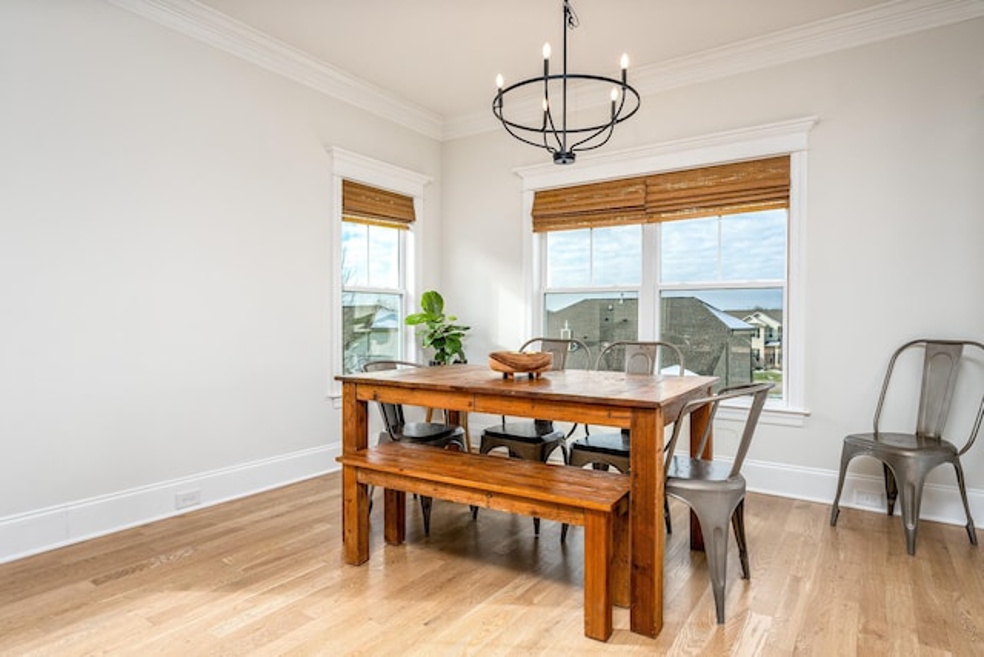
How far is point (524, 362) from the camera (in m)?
2.766
